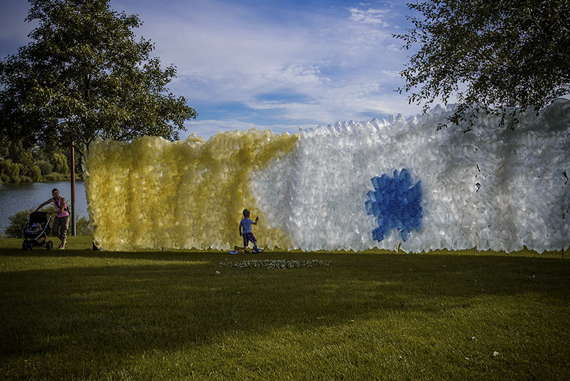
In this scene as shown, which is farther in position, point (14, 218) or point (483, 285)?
point (14, 218)

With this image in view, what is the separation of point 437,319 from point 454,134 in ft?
17.7

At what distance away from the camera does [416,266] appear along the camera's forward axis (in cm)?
837

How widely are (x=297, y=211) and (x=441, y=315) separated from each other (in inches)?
217

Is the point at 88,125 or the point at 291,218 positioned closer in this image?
the point at 291,218

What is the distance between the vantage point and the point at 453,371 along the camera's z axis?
3420 mm

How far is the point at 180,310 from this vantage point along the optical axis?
521 cm

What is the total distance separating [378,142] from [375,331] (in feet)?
19.7

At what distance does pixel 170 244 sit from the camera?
36.0 feet

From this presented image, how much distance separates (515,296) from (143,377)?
15.6 feet

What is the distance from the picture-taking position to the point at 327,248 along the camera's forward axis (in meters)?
9.86

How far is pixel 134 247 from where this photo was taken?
36.9ft

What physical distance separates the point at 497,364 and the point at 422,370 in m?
0.65

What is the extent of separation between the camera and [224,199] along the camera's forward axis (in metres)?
10.7

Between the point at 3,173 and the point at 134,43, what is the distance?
29419mm

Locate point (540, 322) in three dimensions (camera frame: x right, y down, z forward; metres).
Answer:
(2.70, 1.40, 4.58)

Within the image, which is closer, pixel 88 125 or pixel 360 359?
pixel 360 359

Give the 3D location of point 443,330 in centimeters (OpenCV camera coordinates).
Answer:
(160, 141, 435)

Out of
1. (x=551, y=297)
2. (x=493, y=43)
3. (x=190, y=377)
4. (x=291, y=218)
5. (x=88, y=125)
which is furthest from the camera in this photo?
(x=88, y=125)

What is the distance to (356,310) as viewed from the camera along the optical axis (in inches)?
201

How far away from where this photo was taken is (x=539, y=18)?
7722 millimetres

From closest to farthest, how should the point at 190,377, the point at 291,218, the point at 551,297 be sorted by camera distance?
the point at 190,377, the point at 551,297, the point at 291,218

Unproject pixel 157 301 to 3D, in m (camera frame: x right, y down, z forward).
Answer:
(-1.70, 1.48, 5.74)
